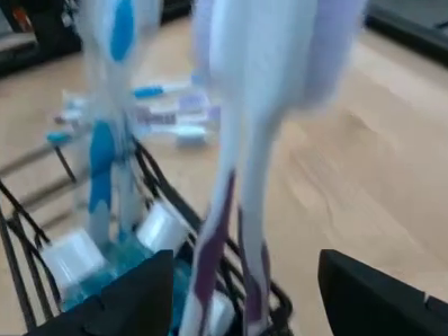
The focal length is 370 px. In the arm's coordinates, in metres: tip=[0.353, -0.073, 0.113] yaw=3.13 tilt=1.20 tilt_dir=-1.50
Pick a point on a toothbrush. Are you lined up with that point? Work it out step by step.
Toothbrush: at (303, 26)
Going straight down, the gripper lands at: (245, 263)
Error right in the image ≈ 0.022 m
Error up in the image ≈ 0.014 m
Image right, in the arm's axes = (cos(yaw), sin(yaw)) = (cos(3.13), sin(3.13)) = (-1.000, 0.012)
Image up, in the arm's axes = (-sin(yaw), cos(yaw)) = (-0.012, -1.000)
Move = error right × image right + error up × image up = 0.022 × (-1.000, 0.012) + 0.014 × (-0.012, -1.000) = (-0.022, -0.014) m
New position = tip + move = (0.353, -0.073) + (-0.022, -0.014) = (0.331, -0.087) m
Length of the move = √((-0.022)² + (-0.014)²) = 0.026 m
Lined up (within 0.02 m)? 0.026 ≥ 0.02, so no
